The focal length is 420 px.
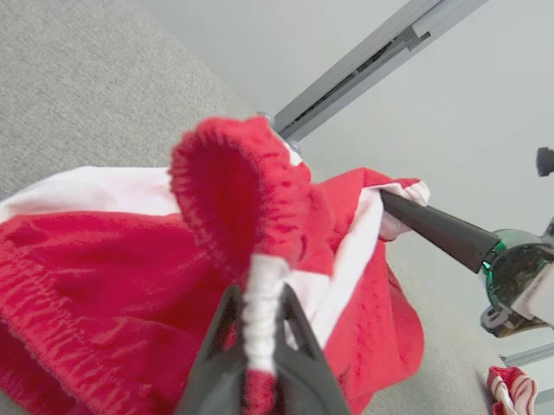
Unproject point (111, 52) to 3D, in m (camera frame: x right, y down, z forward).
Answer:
(-0.100, -0.093, 0.266)

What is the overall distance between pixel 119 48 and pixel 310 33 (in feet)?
1.638

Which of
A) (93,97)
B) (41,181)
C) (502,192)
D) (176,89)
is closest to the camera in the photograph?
(41,181)

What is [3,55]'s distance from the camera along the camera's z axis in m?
0.196

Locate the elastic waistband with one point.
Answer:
(235, 185)

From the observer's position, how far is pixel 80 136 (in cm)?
20.3

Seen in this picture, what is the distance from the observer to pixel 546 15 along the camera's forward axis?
2.256 ft

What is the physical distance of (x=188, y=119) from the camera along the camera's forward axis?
288 millimetres

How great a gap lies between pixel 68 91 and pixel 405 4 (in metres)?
0.611

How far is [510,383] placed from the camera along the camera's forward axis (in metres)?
0.453

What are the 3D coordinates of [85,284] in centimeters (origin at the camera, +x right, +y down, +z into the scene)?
(-6.2, 2.5, 13.4)

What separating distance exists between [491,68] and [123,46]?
662 mm

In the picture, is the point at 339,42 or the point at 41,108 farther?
the point at 339,42

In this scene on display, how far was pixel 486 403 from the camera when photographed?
17.23 inches

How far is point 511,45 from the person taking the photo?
0.719 m

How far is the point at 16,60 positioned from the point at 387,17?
2.041 ft

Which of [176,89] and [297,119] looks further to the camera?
[297,119]

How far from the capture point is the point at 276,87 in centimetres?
77.5
